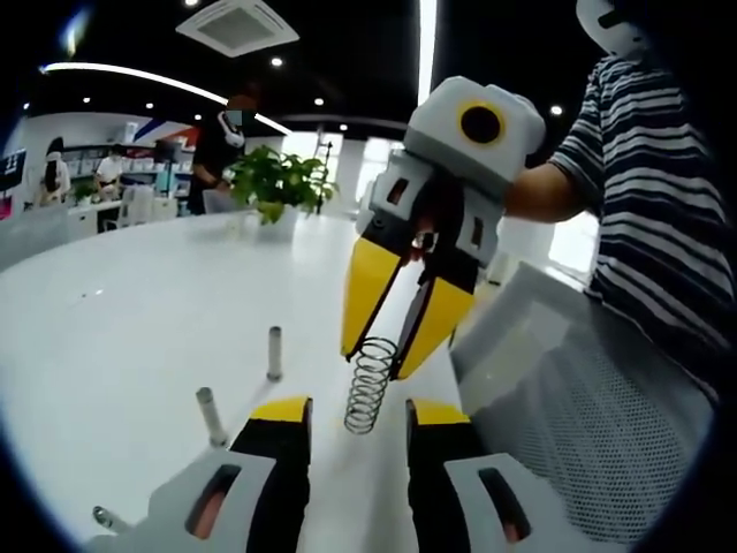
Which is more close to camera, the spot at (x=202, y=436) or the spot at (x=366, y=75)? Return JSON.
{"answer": "spot at (x=202, y=436)"}
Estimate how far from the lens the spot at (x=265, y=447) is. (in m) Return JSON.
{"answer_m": 0.064}
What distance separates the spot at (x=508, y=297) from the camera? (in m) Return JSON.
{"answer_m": 0.291}
